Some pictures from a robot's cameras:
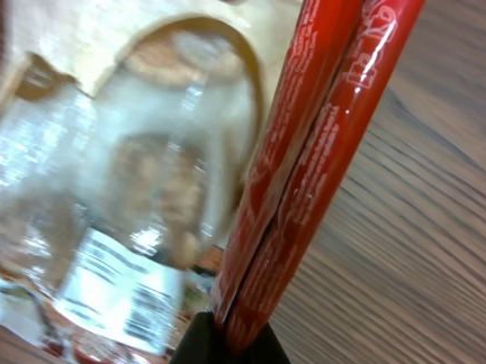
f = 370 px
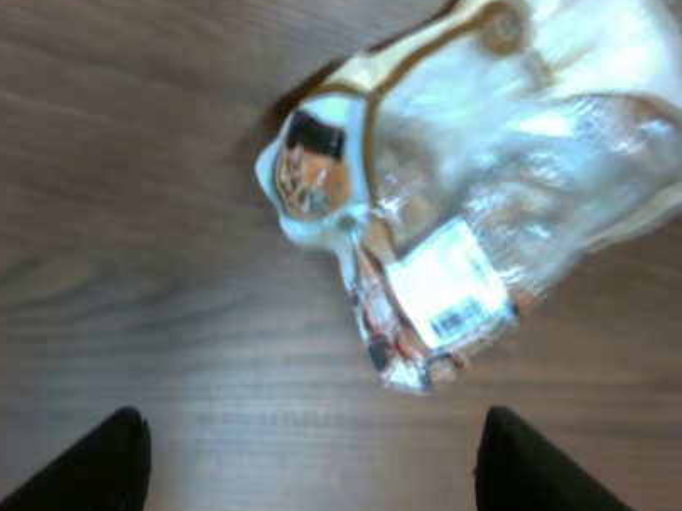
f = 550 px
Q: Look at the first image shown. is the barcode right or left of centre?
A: Left
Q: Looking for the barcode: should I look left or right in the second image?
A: Right
